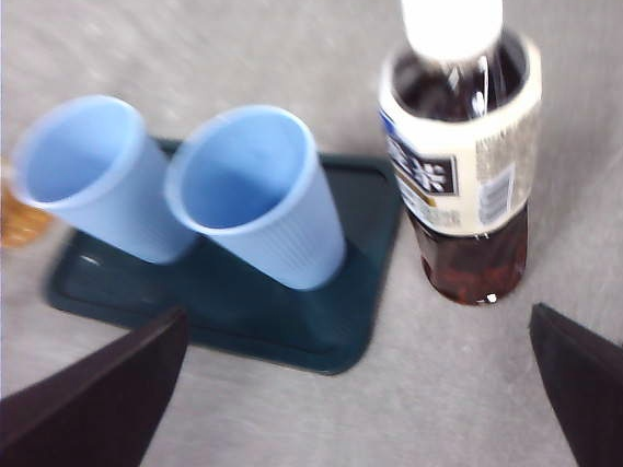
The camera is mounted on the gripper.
(1) Would you say the blue cup seen at (246, 185) is wider than 20 centimetres?
Solution: No.
(2) Quick one: depth of the tray seen at (242, 313)? Report lengths in cm.
Solution: 34.0 centimetres.
(3) Straight-line distance, the blue cup seen at (246, 185) to the tray seen at (242, 313)? Report lengths in cm.
Solution: 9.0 centimetres.
